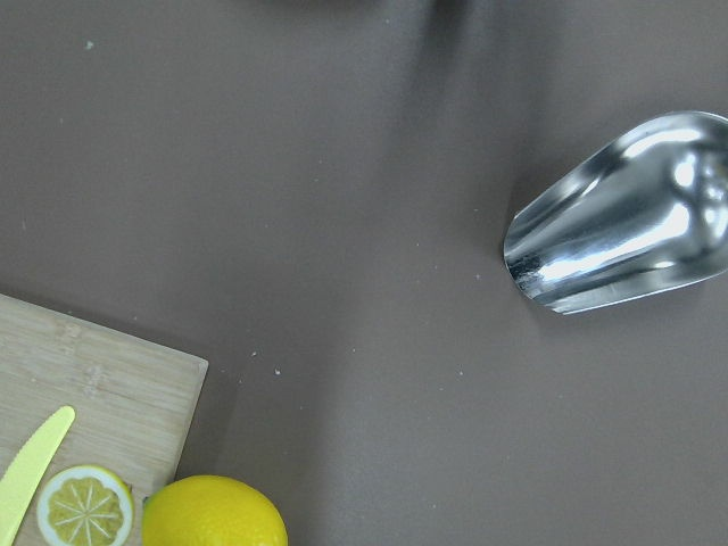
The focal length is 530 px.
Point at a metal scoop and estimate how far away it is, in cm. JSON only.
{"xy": [630, 226], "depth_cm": 31.5}
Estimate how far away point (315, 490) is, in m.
0.340
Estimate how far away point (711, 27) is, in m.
0.338
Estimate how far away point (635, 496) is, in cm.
33.6
